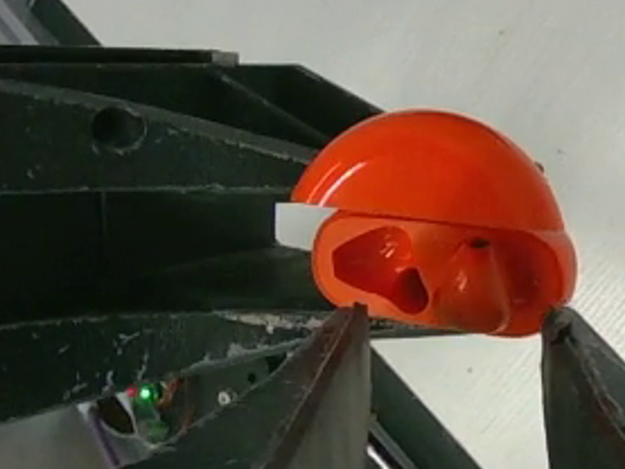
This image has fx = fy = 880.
Say whether the point at column 483, row 80 is located less than 0.73 metres from the camera that shot this.
Answer:
Yep.
Say whether the point at column 62, row 370 is located less than 0.08 metres from the camera that shot this.
Answer:
Nope.
Say whether the point at column 262, row 323 is located less than 0.09 metres from the camera that shot this.
Answer:
Nope.
Say whether the point at column 109, row 59 is located less than 0.3 metres from the camera that shot this.
Answer:
Yep.
